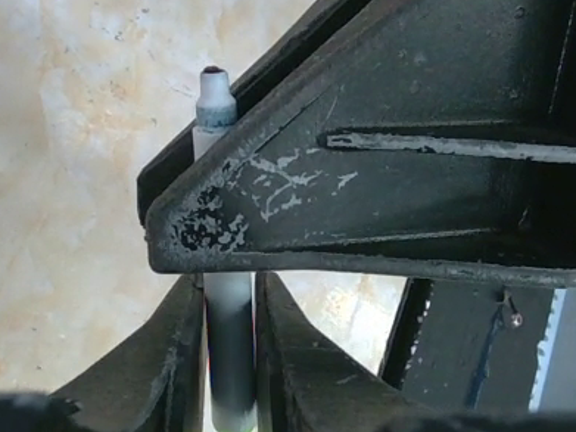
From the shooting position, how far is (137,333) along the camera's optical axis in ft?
0.343

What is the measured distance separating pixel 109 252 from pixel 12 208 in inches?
1.88

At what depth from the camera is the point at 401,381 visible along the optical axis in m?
0.389

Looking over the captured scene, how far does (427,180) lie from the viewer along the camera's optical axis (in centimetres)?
11.9

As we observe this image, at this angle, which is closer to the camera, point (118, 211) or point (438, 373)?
point (118, 211)

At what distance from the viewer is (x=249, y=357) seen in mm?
125

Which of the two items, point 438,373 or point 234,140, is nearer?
point 234,140

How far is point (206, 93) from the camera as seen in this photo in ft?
0.356

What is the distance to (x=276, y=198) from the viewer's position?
112 mm

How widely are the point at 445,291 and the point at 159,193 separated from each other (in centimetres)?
32.5

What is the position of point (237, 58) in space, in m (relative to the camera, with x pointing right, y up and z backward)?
(-0.027, 0.084, -0.336)

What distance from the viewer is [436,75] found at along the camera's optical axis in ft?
0.364

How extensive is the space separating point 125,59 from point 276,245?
213mm

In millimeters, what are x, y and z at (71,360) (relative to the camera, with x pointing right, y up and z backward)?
(-96, -64, -274)

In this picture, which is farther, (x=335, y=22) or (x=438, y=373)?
(x=438, y=373)

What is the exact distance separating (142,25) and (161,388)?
254 millimetres

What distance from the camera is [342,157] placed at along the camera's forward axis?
0.368ft

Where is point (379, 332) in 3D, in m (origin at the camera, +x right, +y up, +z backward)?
(0.053, -0.068, -0.383)

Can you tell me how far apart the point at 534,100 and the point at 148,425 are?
0.287 feet

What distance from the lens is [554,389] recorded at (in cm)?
47.0

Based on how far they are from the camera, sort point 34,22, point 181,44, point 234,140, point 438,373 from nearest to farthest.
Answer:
point 234,140 → point 34,22 → point 181,44 → point 438,373

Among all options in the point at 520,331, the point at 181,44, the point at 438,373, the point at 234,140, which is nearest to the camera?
the point at 234,140

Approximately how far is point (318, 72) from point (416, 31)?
0.018 m
